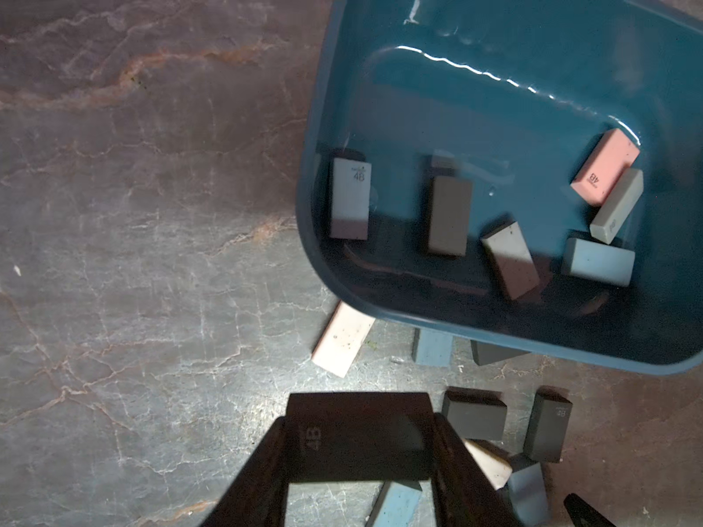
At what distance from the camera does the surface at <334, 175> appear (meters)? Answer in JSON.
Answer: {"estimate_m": 0.174}
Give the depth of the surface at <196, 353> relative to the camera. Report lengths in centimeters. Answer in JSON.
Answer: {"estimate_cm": 19.3}
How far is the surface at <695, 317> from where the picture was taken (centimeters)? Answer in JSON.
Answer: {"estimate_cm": 16.6}
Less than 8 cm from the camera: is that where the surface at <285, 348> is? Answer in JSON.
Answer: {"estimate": false}
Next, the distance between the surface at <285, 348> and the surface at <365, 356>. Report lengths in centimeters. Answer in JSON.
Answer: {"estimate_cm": 5.5}
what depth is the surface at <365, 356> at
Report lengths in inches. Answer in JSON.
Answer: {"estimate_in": 8.1}
